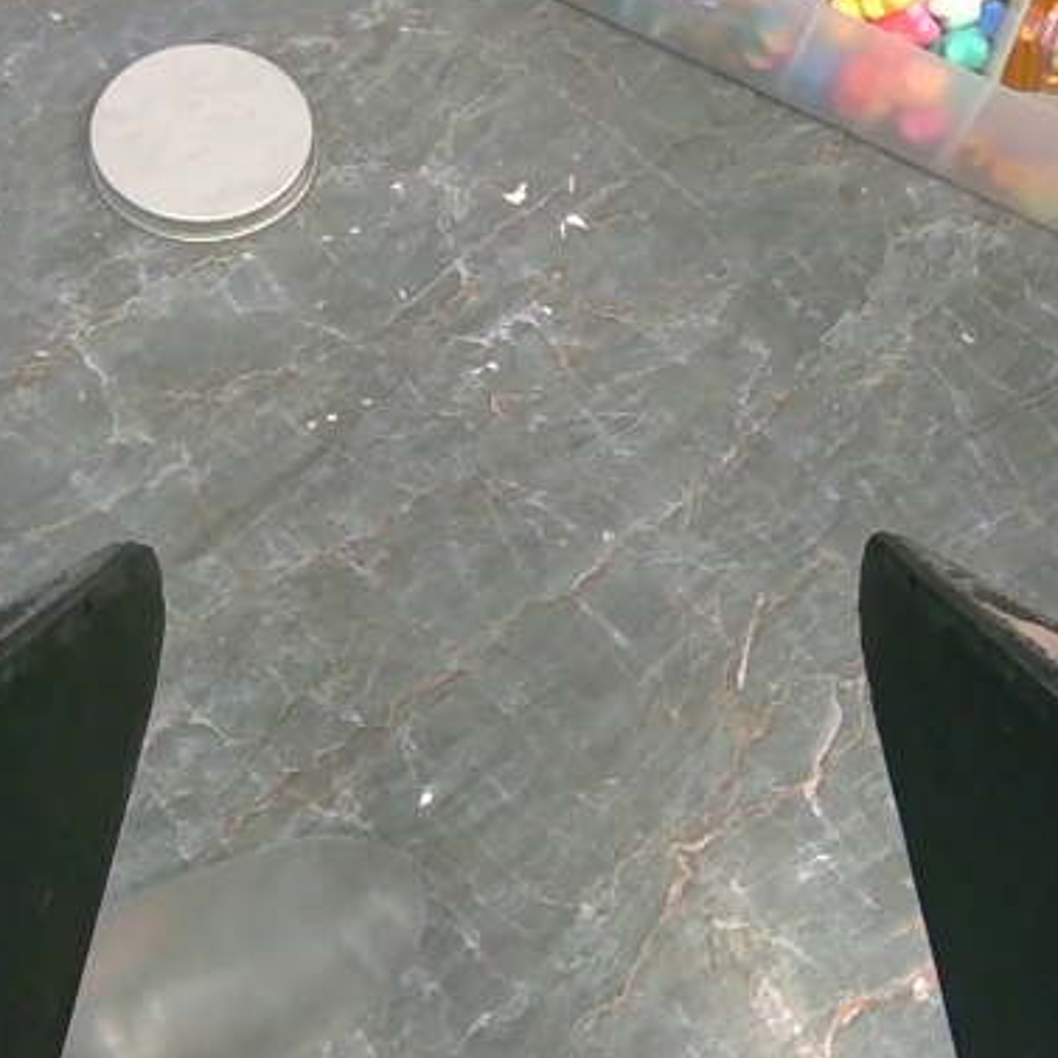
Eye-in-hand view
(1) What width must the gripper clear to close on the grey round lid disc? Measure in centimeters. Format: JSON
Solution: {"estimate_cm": 8.1}
